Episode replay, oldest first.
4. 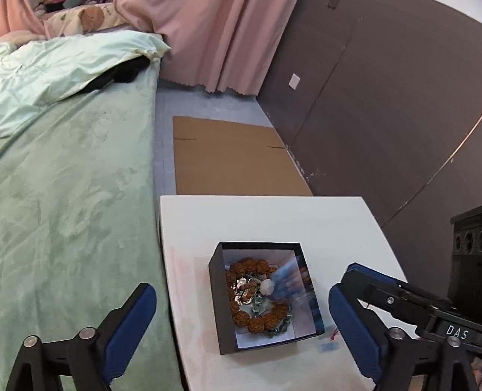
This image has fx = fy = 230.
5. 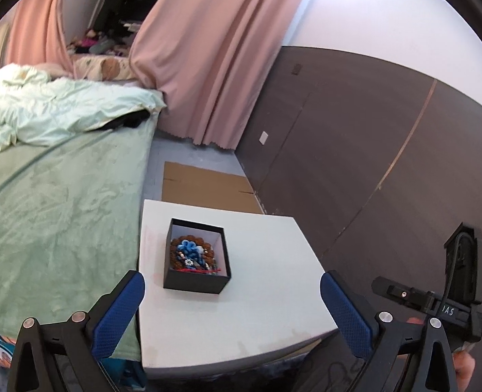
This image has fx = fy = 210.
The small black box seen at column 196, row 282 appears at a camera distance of 31.4 cm.
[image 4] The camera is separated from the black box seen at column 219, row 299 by 22.7 cm.
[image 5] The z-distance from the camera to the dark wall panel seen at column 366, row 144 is 80.6 cm.
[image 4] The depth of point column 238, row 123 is 147.0 cm.
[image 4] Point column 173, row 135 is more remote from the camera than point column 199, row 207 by 85.0 cm.
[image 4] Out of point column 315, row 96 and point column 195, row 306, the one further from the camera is point column 315, row 96.
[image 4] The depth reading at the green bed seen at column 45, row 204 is 25.4 cm.
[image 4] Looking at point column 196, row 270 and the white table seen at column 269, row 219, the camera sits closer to point column 196, row 270.
